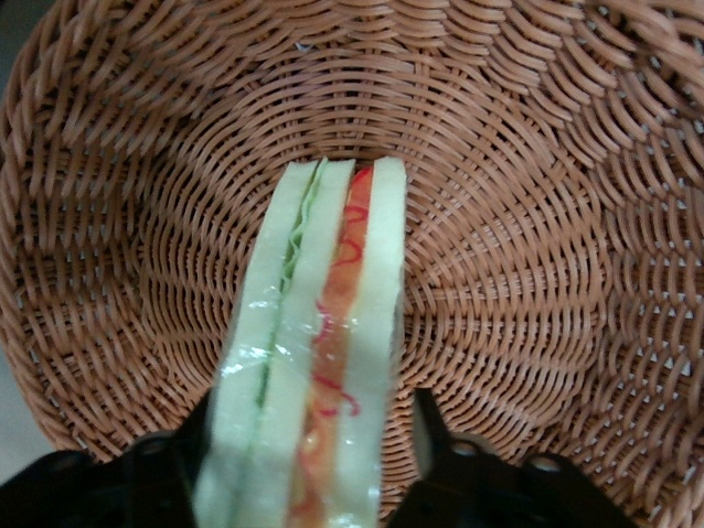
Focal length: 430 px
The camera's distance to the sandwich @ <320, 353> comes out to 12.3 centimeters.
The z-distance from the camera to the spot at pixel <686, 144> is 12.9 centimeters.
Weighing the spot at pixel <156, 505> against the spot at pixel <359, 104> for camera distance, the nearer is the spot at pixel <156, 505>.
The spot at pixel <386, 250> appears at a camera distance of 13.7 centimeters.
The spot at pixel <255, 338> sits 12.8 centimeters from the camera.
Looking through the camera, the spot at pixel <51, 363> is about 19.1 centimeters away.
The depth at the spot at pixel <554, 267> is 17.2 centimeters.
